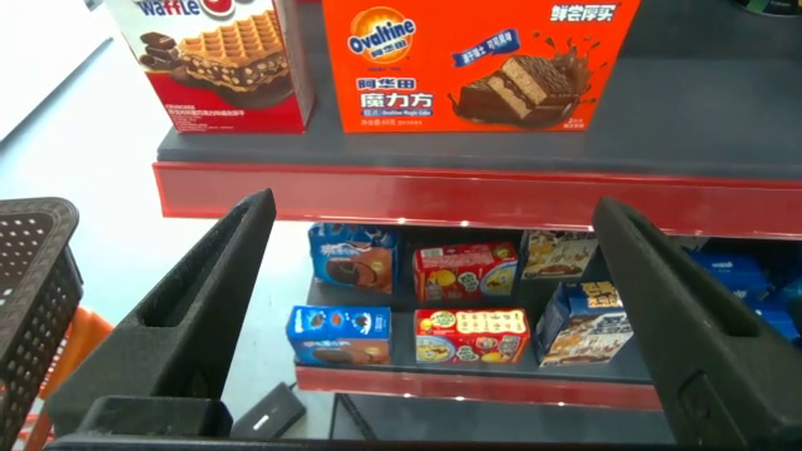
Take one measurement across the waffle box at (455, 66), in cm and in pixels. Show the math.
True size: about 16.6 cm
Edges: (332, 66), (613, 66)
Size in pixels = 613 - 332 = 281 px
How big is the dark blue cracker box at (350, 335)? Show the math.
True size: about 13.1 cm
Edges: (287, 335), (390, 335)
Size in pixels = 390 - 287 = 103 px
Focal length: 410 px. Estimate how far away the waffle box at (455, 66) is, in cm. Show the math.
Depth = focal length * true size / size in pixels = 410 * 16.6 / 281 = 24.2 cm
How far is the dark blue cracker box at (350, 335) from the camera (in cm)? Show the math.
Depth = focal length * true size / size in pixels = 410 * 13.1 / 103 = 52.1 cm
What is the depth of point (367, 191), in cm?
26.9
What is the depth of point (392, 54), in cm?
23.6
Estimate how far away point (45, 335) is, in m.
0.300
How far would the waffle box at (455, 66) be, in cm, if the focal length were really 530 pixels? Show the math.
Depth = focal length * true size / size in pixels = 530 * 16.6 / 281 = 31.3 cm
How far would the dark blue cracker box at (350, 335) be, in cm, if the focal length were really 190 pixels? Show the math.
Depth = focal length * true size / size in pixels = 190 * 13.1 / 103 = 24.2 cm
